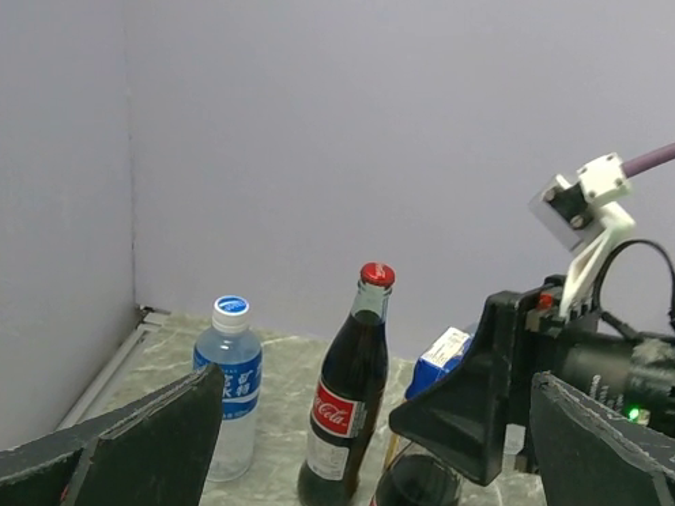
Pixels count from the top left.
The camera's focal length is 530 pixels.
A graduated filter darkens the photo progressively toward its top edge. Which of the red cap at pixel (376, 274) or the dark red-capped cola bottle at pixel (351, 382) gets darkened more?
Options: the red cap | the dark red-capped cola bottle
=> the red cap
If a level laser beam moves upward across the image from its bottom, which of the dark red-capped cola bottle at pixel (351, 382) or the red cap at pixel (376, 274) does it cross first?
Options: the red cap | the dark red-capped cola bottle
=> the dark red-capped cola bottle
